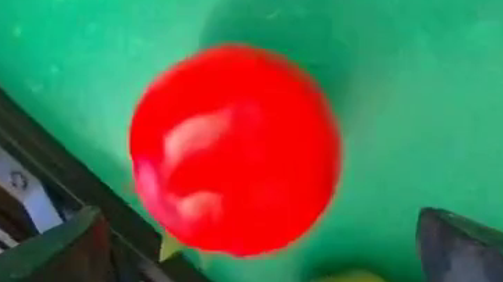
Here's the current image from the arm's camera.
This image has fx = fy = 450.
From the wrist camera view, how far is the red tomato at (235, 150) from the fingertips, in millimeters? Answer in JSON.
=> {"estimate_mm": 23}
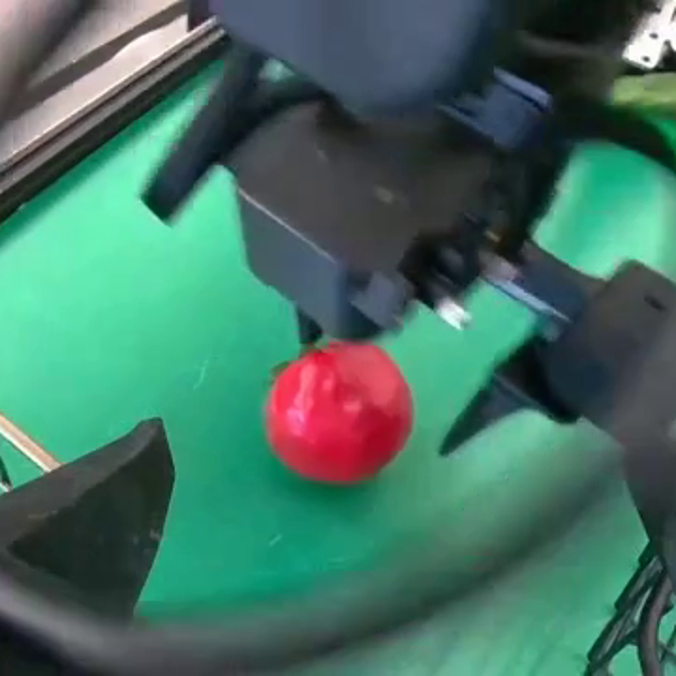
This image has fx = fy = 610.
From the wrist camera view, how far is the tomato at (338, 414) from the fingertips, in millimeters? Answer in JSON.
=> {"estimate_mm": 151}
